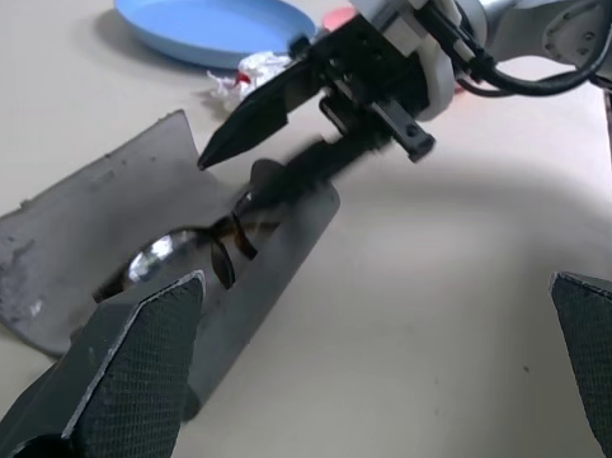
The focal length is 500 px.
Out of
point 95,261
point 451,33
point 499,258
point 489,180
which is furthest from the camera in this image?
point 489,180

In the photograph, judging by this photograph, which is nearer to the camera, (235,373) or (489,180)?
(235,373)

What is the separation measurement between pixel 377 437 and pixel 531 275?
0.158 meters

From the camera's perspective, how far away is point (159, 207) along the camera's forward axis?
0.931 feet

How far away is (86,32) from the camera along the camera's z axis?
0.473 meters

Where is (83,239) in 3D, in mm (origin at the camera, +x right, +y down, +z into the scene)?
(-104, 5, 240)

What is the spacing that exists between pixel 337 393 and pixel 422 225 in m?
0.144

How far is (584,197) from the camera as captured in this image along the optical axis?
39.3 cm

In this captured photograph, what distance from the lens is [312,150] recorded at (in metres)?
0.262

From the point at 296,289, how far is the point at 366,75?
4.39 inches

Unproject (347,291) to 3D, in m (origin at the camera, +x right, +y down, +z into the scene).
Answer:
(0.022, 0.033, 0.266)

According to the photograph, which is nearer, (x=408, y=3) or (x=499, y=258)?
(x=408, y=3)

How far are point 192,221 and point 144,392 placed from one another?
21.8 centimetres

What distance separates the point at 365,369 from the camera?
23.0cm

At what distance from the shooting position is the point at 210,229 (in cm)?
26.5

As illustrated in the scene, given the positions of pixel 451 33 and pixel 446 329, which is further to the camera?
pixel 446 329

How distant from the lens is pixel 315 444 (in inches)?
7.75

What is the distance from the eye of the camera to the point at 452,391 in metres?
0.227

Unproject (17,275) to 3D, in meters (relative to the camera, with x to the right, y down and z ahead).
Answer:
(-0.124, 0.020, 0.221)

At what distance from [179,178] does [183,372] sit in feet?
0.737

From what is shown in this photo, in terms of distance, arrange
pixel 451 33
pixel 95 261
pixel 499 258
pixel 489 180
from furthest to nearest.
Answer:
1. pixel 489 180
2. pixel 499 258
3. pixel 95 261
4. pixel 451 33

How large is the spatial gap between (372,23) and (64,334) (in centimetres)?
18.3

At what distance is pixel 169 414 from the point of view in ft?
0.275
